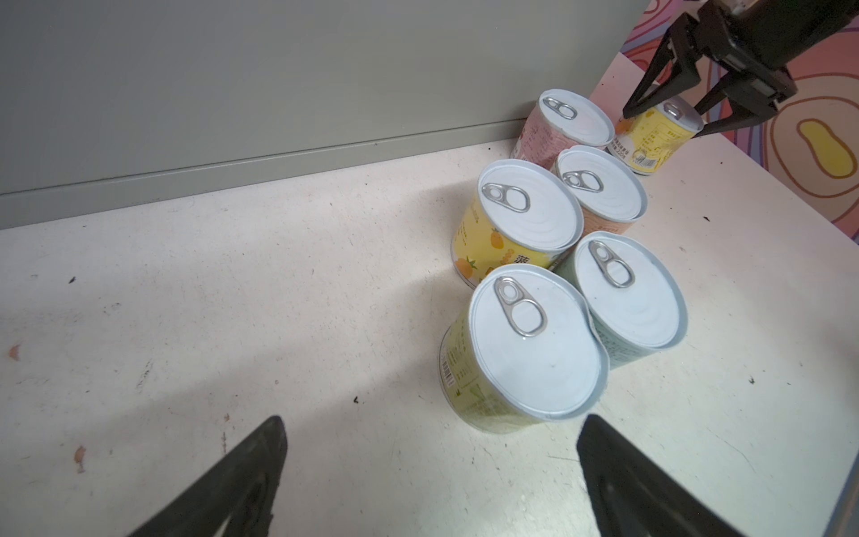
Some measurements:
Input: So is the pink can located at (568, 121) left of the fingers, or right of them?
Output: Right.
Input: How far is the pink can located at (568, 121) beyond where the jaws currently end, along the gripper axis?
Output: About 23.0 centimetres.
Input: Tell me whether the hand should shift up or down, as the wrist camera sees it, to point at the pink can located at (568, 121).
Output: Up.
